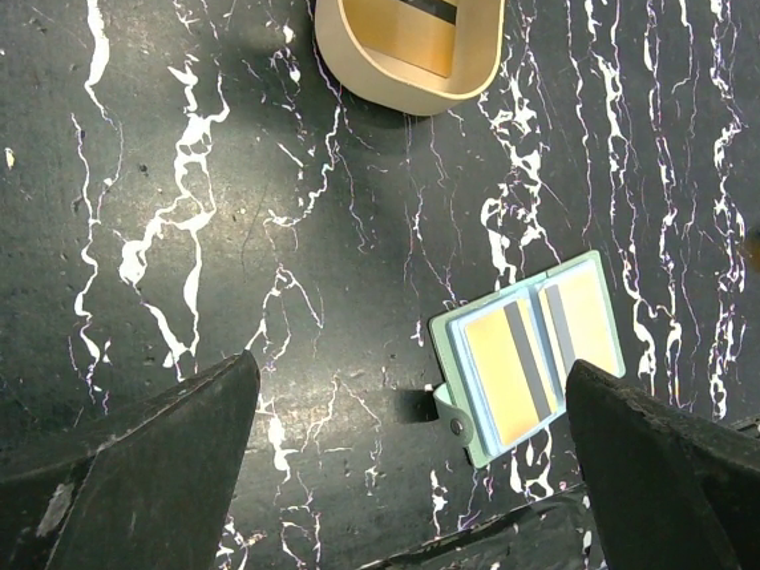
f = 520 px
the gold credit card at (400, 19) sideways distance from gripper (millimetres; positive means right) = -9
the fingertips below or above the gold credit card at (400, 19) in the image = below
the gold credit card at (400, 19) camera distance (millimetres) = 311
